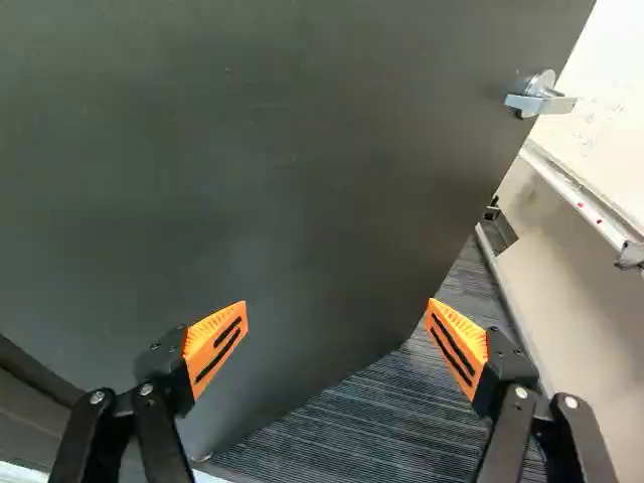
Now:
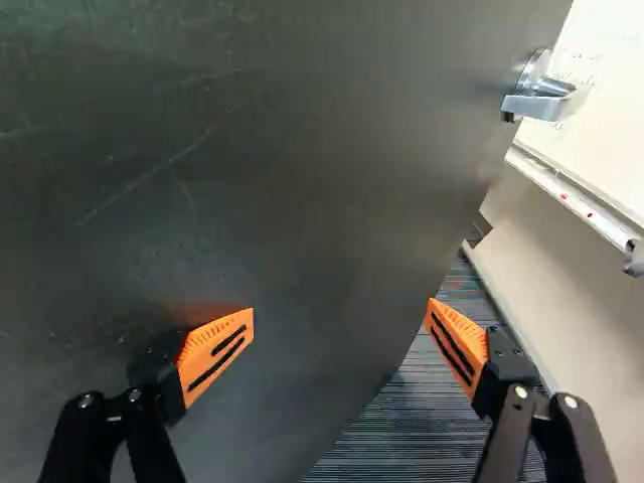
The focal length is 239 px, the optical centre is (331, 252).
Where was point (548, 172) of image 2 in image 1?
[573, 185]
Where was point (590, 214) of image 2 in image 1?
[599, 221]
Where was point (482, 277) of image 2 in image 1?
[498, 280]
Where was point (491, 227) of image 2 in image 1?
[517, 238]
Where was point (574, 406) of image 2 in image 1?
on the gripper
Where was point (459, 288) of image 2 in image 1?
[472, 287]
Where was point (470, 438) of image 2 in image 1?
[459, 406]
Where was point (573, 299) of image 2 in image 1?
[578, 304]
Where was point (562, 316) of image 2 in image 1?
[566, 319]
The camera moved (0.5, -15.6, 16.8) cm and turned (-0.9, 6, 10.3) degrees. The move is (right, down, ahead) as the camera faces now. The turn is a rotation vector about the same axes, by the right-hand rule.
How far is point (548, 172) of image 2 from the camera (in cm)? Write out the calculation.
In image 1: (573, 185)
Lens distortion: small
Without the rotation = (573, 185) rotated by (0.9, -6, -10.3) degrees = (514, 150)
Parallax in x = 514 - 548 = -34 px
Pixels from centre = 514 - 331 = 183 px
Depth = (focal length * move right - pixels from centre * move ahead) / parallax = (239 * 0.5 - 183 * 16.8) / (-34) = (119.5 - 3074.4) / (-34) = -2954.9 / (-34) = 86.9 cm
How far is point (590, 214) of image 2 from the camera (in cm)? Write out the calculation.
In image 1: (599, 221)
Lens distortion: too large to triangulate
Depth by eye: about 68.7 cm
